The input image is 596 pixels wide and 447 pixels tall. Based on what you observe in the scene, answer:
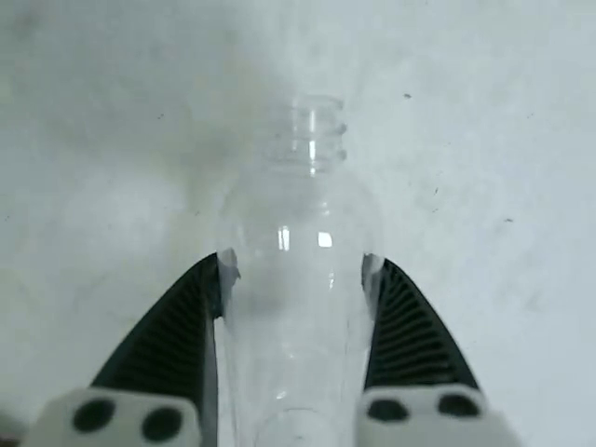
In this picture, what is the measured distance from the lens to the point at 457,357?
9.1cm

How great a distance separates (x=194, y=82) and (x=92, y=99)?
0.035 metres

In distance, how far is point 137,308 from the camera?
6.77 inches

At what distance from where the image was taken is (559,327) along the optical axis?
18.5cm

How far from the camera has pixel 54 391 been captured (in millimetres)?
185

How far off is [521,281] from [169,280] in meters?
0.145

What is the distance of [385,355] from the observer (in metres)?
0.094

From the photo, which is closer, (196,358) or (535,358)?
(196,358)

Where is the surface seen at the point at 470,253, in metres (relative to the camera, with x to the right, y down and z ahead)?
(0.067, 0.012, 0.170)

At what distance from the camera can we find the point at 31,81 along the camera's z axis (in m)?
0.139

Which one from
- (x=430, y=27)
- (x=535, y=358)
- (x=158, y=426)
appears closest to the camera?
(x=158, y=426)

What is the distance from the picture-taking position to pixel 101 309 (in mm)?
171

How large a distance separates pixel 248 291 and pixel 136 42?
0.090 metres

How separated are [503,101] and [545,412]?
0.499ft

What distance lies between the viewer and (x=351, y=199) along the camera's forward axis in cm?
15.3

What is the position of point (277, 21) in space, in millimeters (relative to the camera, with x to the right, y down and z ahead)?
(-9, -65, 136)

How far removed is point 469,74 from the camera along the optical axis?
145mm

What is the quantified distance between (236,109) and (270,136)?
1.5 centimetres

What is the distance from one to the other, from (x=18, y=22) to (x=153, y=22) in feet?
0.141

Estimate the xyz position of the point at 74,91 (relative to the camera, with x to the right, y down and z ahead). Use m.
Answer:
(-0.077, -0.044, 0.141)

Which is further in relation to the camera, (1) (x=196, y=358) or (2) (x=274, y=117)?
(2) (x=274, y=117)

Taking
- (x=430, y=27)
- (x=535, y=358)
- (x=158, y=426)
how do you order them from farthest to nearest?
(x=535, y=358)
(x=430, y=27)
(x=158, y=426)

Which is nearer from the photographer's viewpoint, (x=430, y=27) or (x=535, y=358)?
(x=430, y=27)
